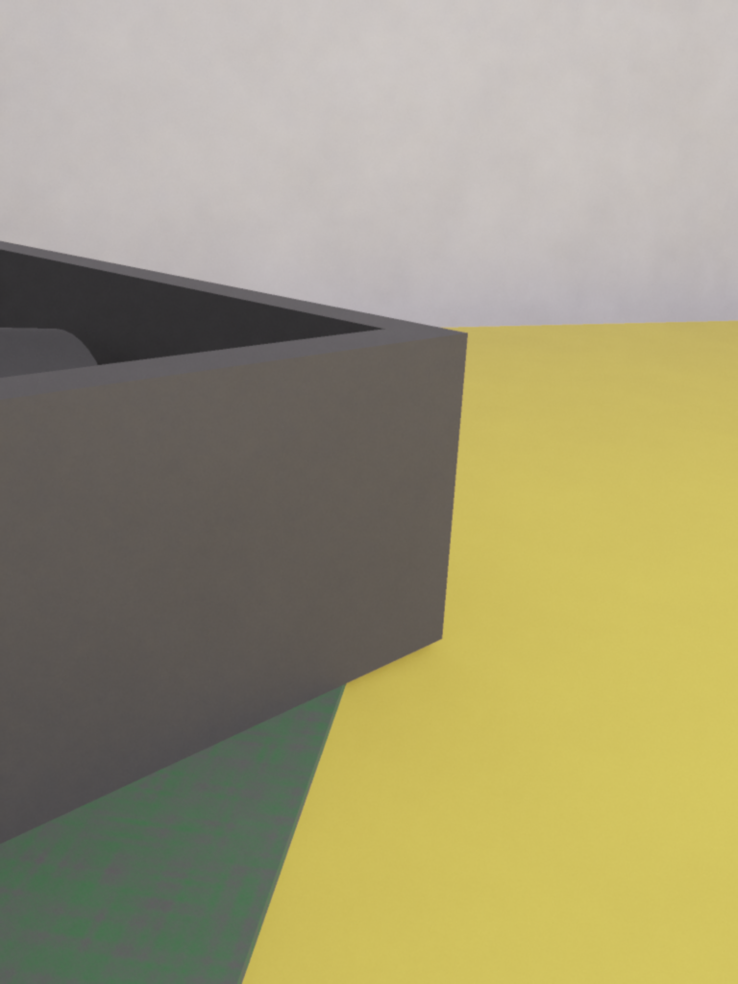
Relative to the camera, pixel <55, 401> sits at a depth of 16.2 cm.
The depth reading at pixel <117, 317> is 30.2 cm.
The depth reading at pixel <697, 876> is 18.1 cm.
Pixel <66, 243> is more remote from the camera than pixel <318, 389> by 46.9 cm.
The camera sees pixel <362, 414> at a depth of 21.5 cm.
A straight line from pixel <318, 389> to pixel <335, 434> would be 1.1 cm long.
